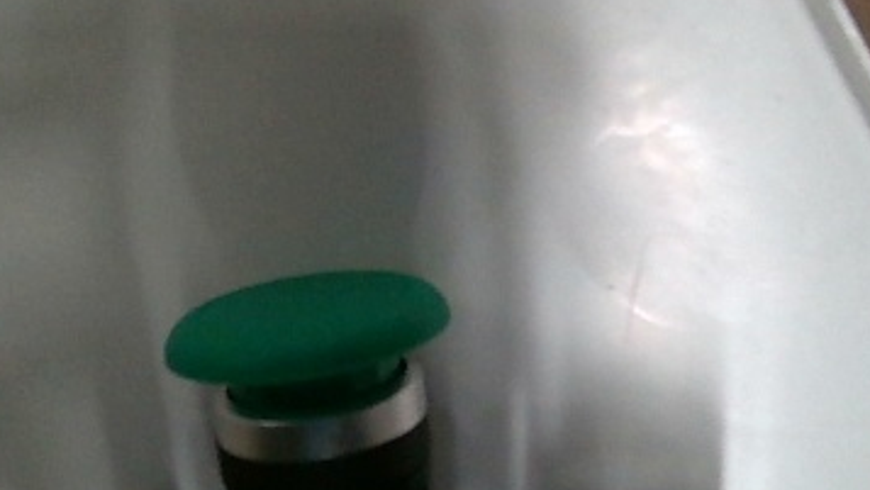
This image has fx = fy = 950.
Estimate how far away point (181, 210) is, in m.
0.16
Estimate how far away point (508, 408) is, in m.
0.17
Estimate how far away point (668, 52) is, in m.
0.16
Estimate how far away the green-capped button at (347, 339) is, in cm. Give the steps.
Real size ≈ 3.7 cm
Endpoints: (170, 367), (444, 325)
Size in the image = √((444 - 170)² + (367 - 325)²) = 277 px
Distance = focal length × real size / size in the image = 950 × 3.7 / 277 = 12.7 cm
